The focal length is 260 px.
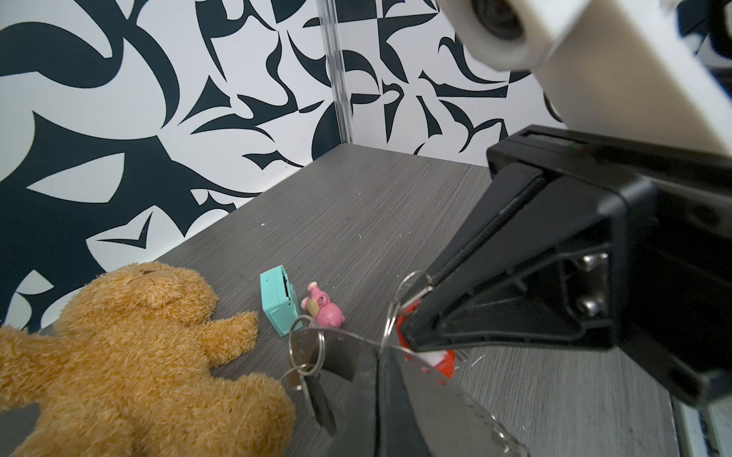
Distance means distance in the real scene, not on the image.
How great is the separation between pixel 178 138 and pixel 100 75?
0.412ft

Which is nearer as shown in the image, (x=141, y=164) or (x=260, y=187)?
(x=141, y=164)

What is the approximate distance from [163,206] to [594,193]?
645 mm

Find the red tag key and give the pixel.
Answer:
(441, 364)

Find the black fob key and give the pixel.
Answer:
(322, 404)

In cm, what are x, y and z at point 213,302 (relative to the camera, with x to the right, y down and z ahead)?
(-22.8, 11.1, 35.8)

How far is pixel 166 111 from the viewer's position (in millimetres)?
475

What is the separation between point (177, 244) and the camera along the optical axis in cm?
53.4

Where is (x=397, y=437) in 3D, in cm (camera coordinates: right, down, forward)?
(0.5, 4.7, 5.8)

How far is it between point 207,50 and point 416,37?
1.490 feet

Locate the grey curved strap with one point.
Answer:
(340, 354)

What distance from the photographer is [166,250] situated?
0.520 metres

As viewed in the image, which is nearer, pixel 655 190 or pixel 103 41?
pixel 655 190

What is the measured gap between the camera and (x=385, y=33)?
2.115ft

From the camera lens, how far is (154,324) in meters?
0.274

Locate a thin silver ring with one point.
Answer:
(412, 285)

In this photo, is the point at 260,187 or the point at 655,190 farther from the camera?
the point at 260,187

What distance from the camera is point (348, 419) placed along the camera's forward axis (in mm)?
63

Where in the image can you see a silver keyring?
[307,350]

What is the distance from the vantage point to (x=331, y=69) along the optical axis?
76.1cm

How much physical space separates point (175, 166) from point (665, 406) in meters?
0.760

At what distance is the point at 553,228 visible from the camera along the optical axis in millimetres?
79
